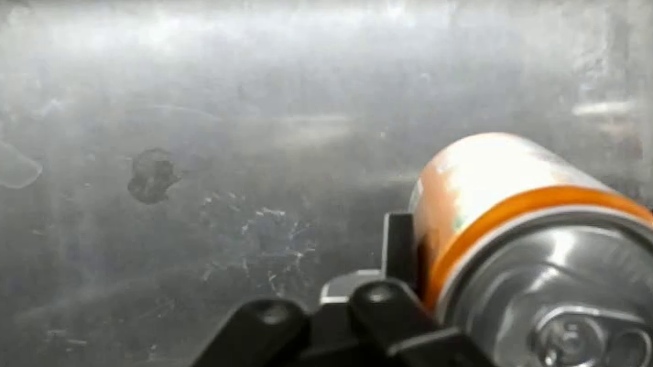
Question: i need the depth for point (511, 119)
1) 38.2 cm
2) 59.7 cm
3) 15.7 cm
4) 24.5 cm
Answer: 4)

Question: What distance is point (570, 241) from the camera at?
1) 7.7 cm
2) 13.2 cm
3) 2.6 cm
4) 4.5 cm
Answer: 2)

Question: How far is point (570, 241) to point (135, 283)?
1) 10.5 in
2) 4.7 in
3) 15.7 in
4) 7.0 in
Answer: 4)

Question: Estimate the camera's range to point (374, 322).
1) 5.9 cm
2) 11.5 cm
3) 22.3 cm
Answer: 2)

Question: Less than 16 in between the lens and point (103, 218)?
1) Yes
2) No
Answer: 1)

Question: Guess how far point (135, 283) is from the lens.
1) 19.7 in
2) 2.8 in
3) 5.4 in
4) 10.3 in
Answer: 4)

